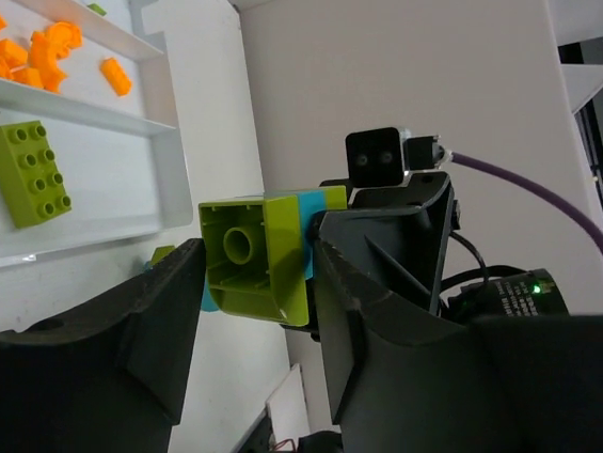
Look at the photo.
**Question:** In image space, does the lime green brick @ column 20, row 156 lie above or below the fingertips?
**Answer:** above

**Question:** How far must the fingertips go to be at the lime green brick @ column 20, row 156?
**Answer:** 0.190 m

